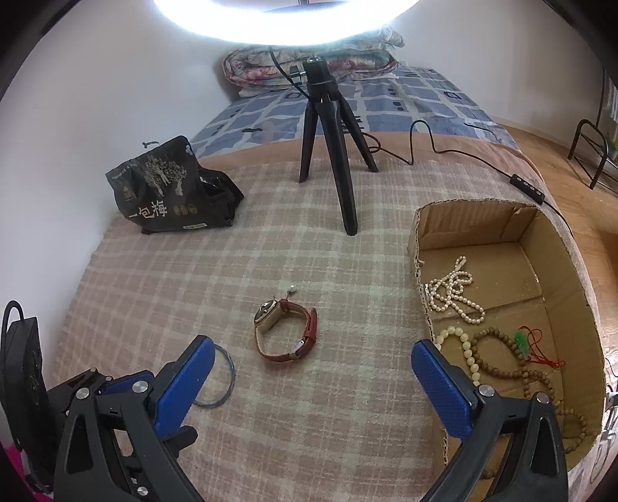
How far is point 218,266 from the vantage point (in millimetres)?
288

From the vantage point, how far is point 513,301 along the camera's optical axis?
175mm

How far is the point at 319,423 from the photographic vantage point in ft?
0.556

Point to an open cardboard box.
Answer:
(572, 278)

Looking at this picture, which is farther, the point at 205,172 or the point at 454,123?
the point at 454,123

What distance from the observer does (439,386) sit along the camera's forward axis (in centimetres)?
7.5

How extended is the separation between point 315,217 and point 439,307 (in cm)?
18.6

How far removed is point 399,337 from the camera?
19.7cm

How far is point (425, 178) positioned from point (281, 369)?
314 mm

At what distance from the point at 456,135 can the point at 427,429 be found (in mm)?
495

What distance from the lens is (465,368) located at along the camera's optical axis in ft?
0.529

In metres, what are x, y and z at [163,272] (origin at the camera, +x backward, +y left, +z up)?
(-0.307, 0.219, -0.006)

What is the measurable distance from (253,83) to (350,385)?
1.119m

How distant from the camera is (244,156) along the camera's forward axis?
442mm

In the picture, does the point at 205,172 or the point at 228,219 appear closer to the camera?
the point at 205,172

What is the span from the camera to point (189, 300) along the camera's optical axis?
269 mm

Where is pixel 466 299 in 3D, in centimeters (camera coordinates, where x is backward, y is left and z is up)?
(-18.8, -14.6, -2.9)

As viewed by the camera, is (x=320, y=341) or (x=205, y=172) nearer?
(x=320, y=341)
